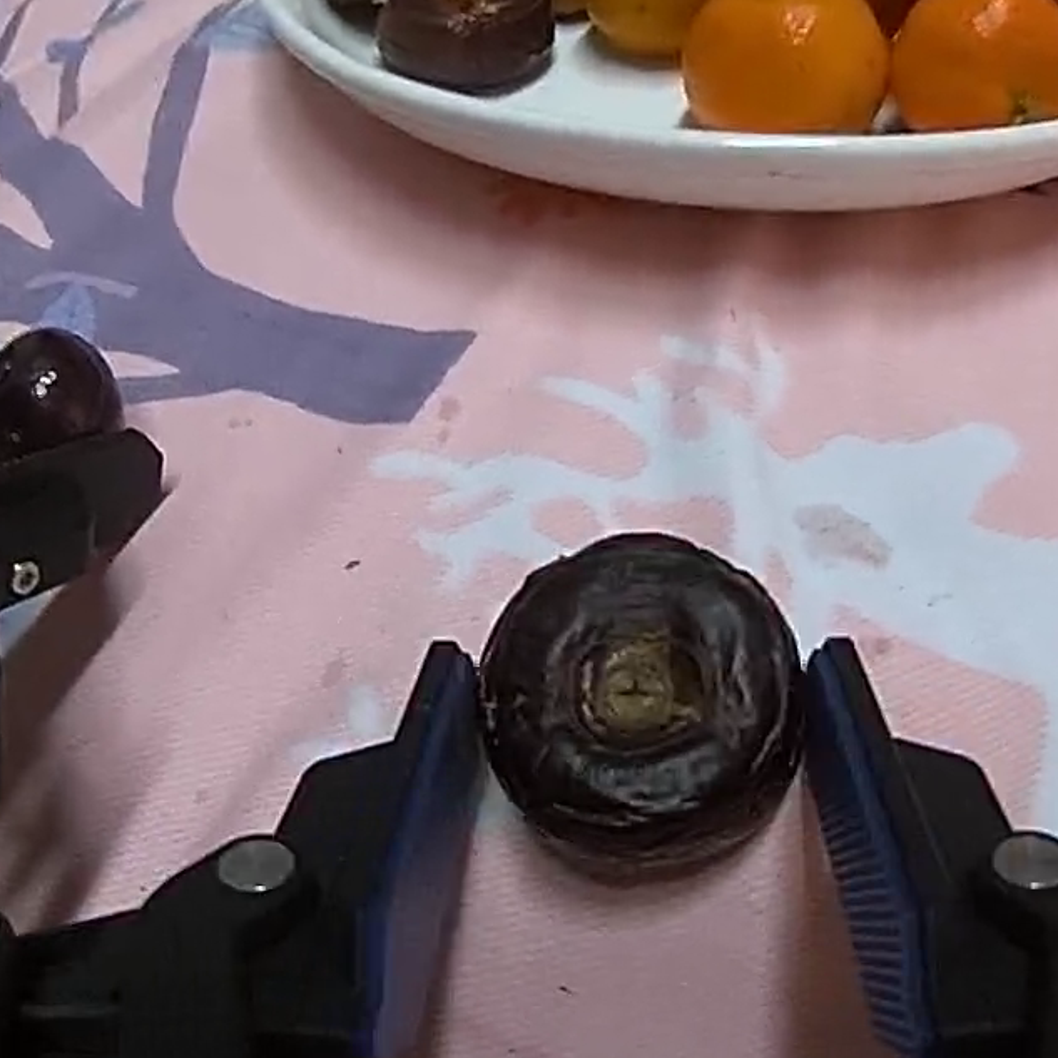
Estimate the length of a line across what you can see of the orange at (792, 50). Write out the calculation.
Real span ≈ 4.0 cm
Edges: (684, 50), (890, 50)
Span in pixels = 890 - 684 = 206 px
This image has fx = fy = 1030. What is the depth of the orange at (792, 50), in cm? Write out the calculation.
Depth = focal length × real span / span in pixels = 1030 × 4.0 / 206 = 20.0 cm
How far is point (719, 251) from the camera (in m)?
0.197
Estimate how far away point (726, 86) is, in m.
0.191
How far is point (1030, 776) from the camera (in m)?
0.127
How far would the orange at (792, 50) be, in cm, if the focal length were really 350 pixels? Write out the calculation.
Depth = focal length × real span / span in pixels = 350 × 4.0 / 206 = 6.8 cm
